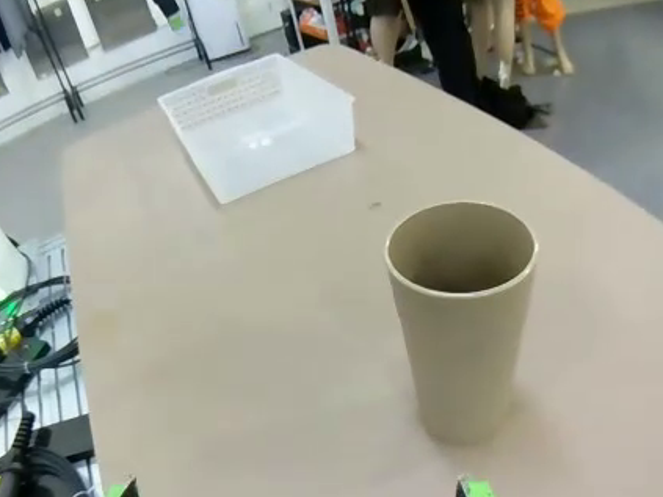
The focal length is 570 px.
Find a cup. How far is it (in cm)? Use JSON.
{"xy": [461, 257], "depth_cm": 35.2}
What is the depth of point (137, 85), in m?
3.696
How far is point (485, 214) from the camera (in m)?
0.329
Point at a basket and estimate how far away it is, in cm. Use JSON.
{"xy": [253, 119], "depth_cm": 86.0}
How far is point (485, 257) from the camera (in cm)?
34.5
